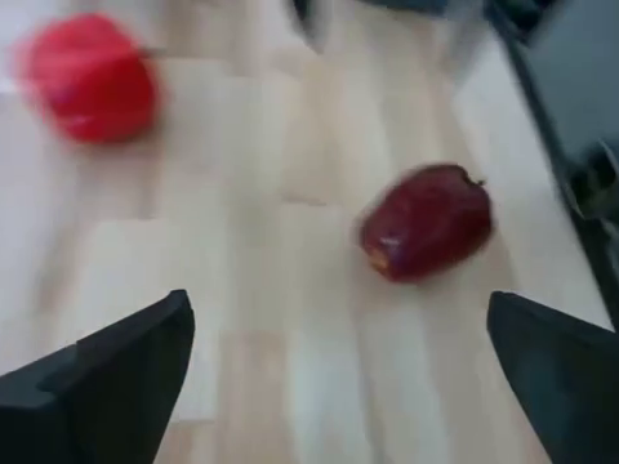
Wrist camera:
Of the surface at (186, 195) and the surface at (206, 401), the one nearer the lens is the surface at (206, 401).
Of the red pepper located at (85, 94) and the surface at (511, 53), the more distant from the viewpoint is the surface at (511, 53).
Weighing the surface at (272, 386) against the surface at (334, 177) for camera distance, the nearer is the surface at (272, 386).
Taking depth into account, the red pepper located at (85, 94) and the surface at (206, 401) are 0.20m apart.
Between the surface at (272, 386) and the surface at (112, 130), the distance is 0.20m.
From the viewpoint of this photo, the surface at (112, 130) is 0.29m away.
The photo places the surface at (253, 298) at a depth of 0.27m.
